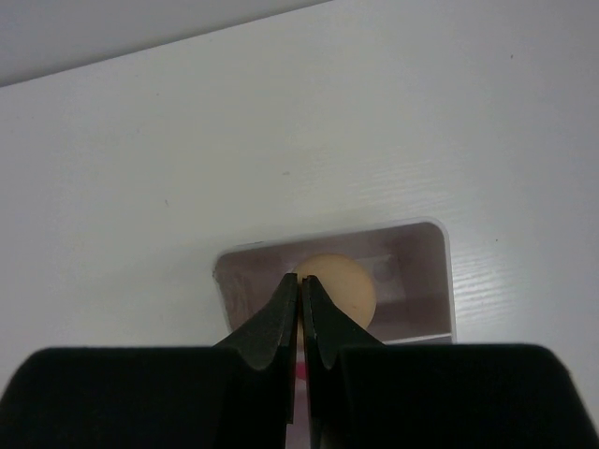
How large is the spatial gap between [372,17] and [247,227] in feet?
0.66

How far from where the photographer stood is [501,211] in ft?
0.87

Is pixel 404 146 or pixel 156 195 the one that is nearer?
pixel 404 146

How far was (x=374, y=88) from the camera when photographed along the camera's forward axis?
0.29 metres

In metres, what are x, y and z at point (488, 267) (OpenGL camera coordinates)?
(0.131, -0.027, -0.263)

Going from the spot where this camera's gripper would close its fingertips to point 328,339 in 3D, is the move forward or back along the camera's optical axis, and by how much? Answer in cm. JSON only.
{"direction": "back", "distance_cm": 6.6}

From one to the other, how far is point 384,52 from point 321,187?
12.1cm

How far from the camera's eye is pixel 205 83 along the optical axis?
31.0cm

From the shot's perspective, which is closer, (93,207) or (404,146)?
(404,146)

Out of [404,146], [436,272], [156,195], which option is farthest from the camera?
[156,195]

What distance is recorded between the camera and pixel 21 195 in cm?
31.9

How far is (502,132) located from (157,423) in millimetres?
304

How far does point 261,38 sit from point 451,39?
0.15 meters

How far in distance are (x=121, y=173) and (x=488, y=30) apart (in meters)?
0.32

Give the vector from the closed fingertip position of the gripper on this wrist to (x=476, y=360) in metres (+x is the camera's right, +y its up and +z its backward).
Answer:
(0.018, 0.010, 0.116)

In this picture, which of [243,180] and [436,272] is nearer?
[436,272]

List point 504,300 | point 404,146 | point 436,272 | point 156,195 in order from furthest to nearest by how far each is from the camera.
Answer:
point 156,195 → point 404,146 → point 504,300 → point 436,272

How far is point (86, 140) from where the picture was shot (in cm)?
31.7

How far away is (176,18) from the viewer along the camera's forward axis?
0.30m

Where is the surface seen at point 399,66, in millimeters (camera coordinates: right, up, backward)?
(74, 129, -290)

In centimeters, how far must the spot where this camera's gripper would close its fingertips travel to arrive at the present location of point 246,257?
2.9

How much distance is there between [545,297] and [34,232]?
0.41 m

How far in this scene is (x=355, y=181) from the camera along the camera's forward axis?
0.28 m

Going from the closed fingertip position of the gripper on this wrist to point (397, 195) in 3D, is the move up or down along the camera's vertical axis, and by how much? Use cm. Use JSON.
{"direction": "up", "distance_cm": 4.7}

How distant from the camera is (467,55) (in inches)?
11.20

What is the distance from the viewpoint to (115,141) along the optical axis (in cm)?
31.4

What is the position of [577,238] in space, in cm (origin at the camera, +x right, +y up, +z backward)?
(19.2, -0.6, -25.7)
